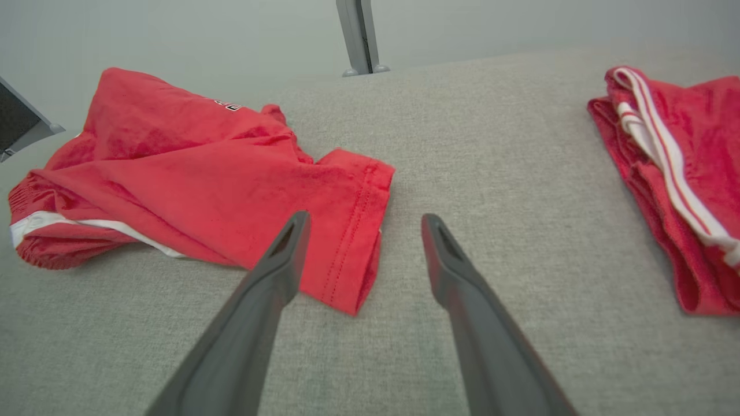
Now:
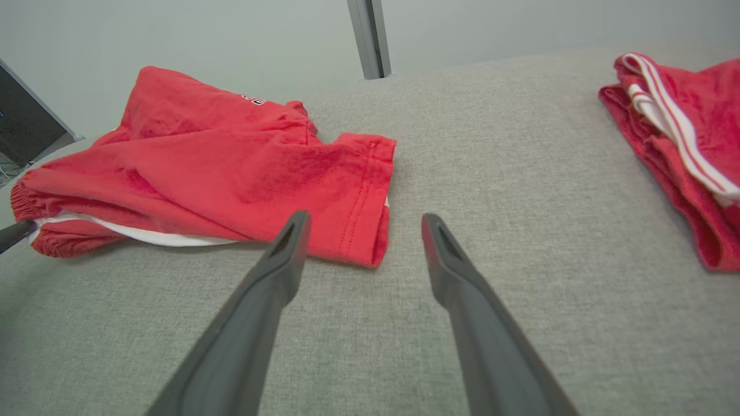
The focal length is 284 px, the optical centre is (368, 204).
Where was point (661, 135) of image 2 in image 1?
[648, 161]
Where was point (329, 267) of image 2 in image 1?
[301, 298]
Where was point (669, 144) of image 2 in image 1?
[656, 172]
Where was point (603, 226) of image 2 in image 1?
[581, 259]
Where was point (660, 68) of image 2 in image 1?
[652, 84]
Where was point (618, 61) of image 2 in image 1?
[609, 74]
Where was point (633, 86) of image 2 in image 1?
[623, 105]
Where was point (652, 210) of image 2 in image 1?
[633, 242]
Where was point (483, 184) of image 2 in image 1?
[462, 207]
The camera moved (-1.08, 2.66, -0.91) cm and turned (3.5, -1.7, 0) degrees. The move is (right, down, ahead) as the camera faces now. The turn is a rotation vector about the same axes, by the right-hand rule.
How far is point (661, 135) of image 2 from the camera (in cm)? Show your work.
Same point in image 1: (648, 161)
Lens distortion: too large to triangulate
Estimated depth ≈ 16.7 cm
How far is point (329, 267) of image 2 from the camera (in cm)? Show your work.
Same point in image 1: (301, 298)
Lens distortion: small
Corrected for the turn = (301, 298) rotated by (-3.5, 1.7, 0) degrees = (308, 317)
Disparity in y = 317 − 267 = 50 px
Pixels from centre = 317 − 204 = 113 px
Depth = (focal length × move down − pixels from centre × move ahead) / disparity = (284 × 2.66 − 113 × (-0.91)) / 50 = (755.44 − (-102.83)) / 50 = 858.27 / 50 = 17.2 cm
